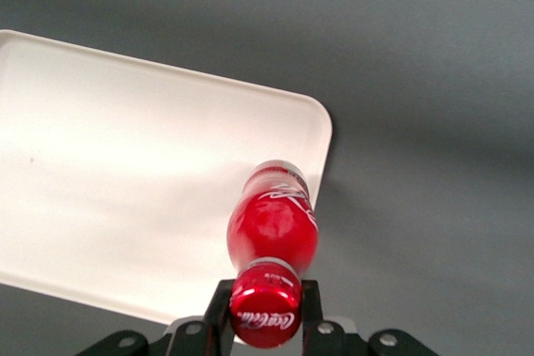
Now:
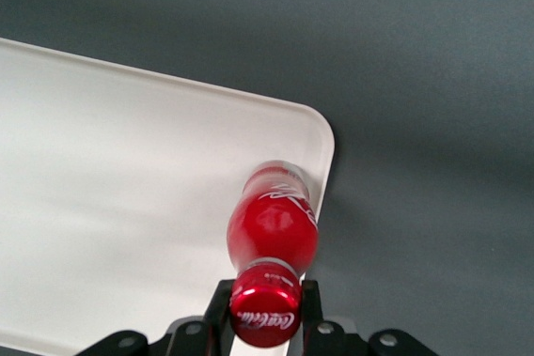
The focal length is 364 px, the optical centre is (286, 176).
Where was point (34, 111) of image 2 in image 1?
[75, 101]
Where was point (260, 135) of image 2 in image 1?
[268, 122]
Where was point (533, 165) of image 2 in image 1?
[506, 149]
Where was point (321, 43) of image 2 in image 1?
[321, 43]
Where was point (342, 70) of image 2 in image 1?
[339, 66]
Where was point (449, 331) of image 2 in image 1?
[431, 293]
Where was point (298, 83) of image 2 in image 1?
[301, 77]
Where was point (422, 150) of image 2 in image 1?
[408, 136]
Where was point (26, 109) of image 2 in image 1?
[68, 99]
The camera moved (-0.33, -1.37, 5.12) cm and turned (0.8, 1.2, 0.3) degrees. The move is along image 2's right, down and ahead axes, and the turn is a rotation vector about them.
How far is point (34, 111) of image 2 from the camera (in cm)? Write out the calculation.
Match in image 1: (75, 101)
Lens distortion: small
Without the rotation = (75, 101) rotated by (-0.8, -1.2, -0.3) degrees = (65, 107)
Disparity in x = 65 - 34 = 31 px
Pixels from centre = 65 - 286 = -221 px
Depth = (focal length * move right - pixels from centre * move ahead) / disparity = (364 * (-0.33) - (-221) * 5.12) / 31 = (-120.12 - (-1131.52)) / 31 = 1011.4 / 31 = 32.6 cm
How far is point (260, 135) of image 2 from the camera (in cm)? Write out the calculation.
Match in image 1: (268, 122)
Lens distortion: small
Without the rotation = (268, 122) rotated by (-0.8, -1.2, -0.3) degrees = (260, 127)
Disparity in y = 127 - 135 = -8 px, too small to triangulate
Estimated depth ≈ 31.6 cm
